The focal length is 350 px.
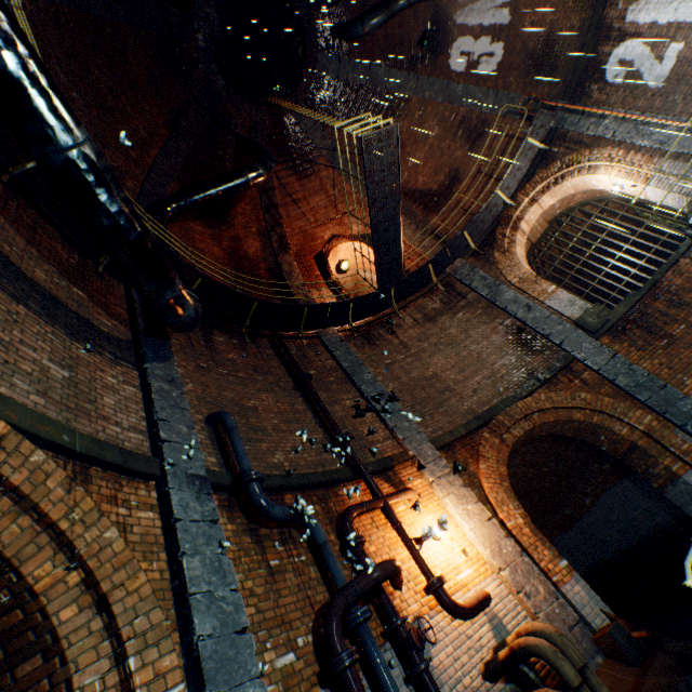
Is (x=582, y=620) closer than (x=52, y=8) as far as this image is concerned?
Yes

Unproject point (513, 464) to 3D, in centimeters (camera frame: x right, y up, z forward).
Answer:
(594, -421, 1231)

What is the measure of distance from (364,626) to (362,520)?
197 centimetres

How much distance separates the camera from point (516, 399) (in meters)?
9.22

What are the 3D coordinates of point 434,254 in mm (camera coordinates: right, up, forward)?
(3341, 3464, 13117)

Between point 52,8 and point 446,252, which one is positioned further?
point 446,252

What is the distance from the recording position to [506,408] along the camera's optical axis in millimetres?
9062

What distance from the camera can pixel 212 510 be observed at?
4270mm

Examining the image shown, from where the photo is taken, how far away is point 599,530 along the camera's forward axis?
11680 millimetres

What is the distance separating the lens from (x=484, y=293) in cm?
1141

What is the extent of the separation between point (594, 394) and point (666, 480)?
2247 mm

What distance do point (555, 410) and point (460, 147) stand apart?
33.6 feet

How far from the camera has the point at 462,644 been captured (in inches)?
204

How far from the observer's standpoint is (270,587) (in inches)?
169

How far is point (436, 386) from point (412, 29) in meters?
12.6

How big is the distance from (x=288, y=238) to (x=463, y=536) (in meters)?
11.5

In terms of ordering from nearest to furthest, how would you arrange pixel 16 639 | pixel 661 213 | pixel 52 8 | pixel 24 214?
pixel 16 639 < pixel 24 214 < pixel 52 8 < pixel 661 213

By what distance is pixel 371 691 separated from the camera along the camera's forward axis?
409cm

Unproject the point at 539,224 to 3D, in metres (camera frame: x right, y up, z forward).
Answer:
(7.41, 4.67, 13.29)

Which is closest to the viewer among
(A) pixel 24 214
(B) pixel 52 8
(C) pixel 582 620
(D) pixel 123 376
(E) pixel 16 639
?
(E) pixel 16 639

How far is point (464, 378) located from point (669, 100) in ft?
28.2

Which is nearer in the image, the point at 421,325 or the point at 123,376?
the point at 123,376

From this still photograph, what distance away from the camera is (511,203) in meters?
11.8
